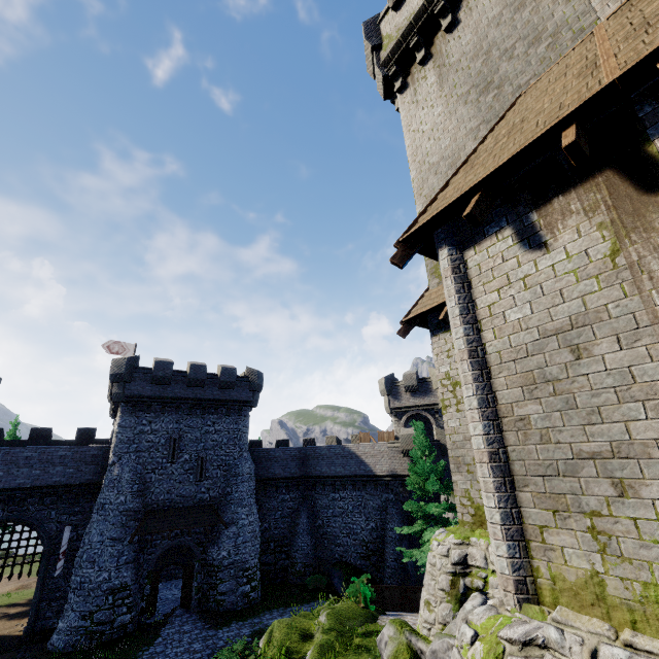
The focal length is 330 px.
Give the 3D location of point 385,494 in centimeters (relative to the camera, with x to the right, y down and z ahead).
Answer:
(465, 1371, 2733)

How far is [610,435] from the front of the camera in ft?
12.1

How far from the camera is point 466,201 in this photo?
545cm

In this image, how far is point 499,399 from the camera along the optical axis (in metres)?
4.81

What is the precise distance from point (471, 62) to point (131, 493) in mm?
29296

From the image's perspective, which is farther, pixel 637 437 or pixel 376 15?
pixel 376 15

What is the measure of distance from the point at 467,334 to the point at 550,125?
9.72ft

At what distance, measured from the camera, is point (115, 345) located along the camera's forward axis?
32812mm

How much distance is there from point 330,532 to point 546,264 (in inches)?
1195

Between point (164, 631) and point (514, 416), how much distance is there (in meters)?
26.3

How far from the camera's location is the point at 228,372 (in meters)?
28.2

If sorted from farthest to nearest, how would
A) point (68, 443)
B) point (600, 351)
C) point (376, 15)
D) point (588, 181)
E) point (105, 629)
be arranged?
point (68, 443) > point (105, 629) > point (376, 15) > point (588, 181) > point (600, 351)

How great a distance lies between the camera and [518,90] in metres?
8.80

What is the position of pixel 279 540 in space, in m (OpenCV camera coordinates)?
(-4.34, 18.28, 28.61)

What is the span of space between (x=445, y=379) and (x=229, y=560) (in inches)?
929

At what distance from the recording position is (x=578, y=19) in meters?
7.76

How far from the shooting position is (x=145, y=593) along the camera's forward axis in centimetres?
2144

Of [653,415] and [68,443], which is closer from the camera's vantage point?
[653,415]

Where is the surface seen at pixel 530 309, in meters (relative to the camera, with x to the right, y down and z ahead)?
(2.84, -0.28, 4.64)

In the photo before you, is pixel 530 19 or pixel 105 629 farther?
pixel 105 629

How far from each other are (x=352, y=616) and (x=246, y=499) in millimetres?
13376

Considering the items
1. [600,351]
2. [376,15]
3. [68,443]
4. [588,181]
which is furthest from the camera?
[68,443]

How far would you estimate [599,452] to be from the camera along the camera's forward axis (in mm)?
3742
